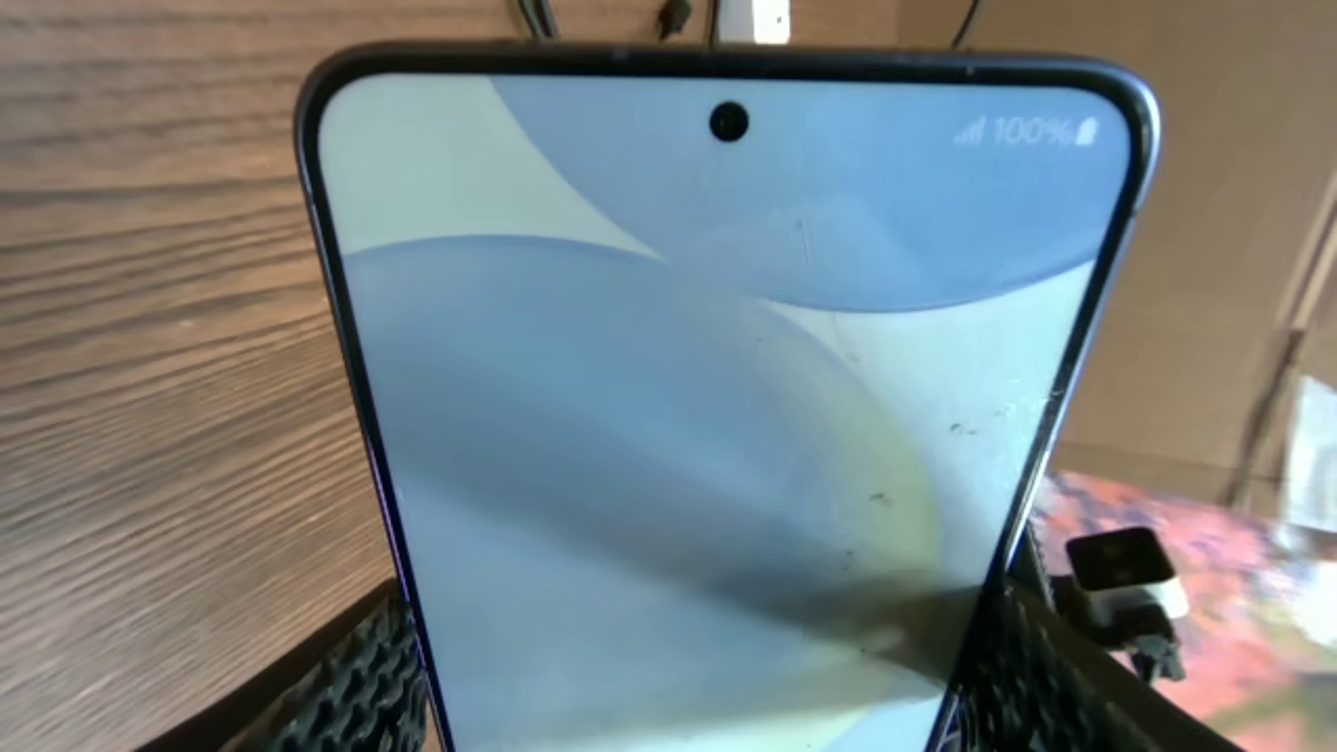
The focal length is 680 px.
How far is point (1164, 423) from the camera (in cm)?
78.5
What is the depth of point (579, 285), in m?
0.063
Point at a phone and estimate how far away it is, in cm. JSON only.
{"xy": [721, 272], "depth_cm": 6.3}
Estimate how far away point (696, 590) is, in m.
0.082
